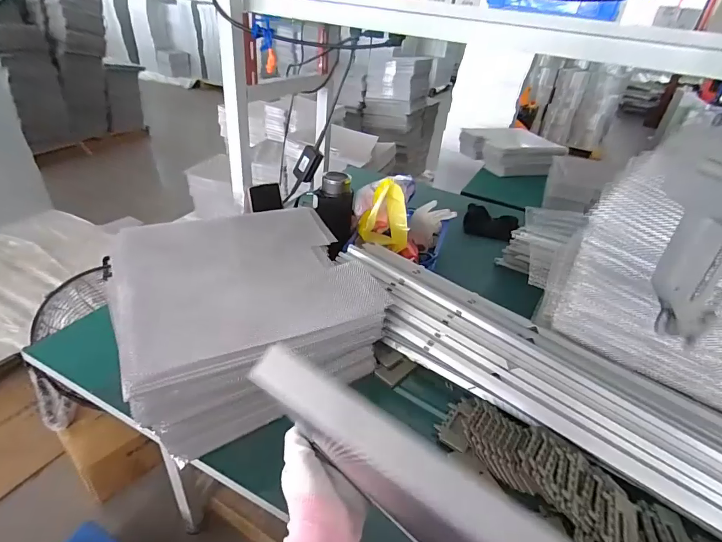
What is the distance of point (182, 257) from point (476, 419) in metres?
0.50

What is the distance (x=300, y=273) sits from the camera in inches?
26.41

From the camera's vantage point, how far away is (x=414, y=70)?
2215 mm

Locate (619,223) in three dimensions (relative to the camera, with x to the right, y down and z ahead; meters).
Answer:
(0.313, -0.057, 0.482)

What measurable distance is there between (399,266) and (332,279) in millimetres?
136

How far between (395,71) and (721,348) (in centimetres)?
215.3

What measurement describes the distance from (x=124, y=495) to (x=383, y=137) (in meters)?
2.13

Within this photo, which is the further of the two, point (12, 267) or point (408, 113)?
point (408, 113)

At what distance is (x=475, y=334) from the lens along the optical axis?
60.9 centimetres

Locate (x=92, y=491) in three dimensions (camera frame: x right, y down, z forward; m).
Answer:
(-0.757, 0.623, 1.129)

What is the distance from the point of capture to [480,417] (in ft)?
2.00

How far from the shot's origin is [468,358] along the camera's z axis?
1.996 feet

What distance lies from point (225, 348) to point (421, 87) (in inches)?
86.32

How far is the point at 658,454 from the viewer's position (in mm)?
501

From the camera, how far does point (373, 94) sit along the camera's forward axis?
234.1cm

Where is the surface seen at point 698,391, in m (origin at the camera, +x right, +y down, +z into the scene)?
(0.462, 0.165, 0.542)

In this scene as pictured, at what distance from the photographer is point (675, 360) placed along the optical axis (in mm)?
530

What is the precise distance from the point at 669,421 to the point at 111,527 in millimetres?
1356

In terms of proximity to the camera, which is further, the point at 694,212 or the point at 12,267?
the point at 12,267

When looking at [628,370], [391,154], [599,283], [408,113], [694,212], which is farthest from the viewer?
[408,113]

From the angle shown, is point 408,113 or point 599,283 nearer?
point 599,283

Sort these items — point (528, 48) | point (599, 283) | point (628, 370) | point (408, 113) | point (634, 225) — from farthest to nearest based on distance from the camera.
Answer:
point (408, 113), point (528, 48), point (628, 370), point (599, 283), point (634, 225)

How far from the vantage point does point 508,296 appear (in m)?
1.06
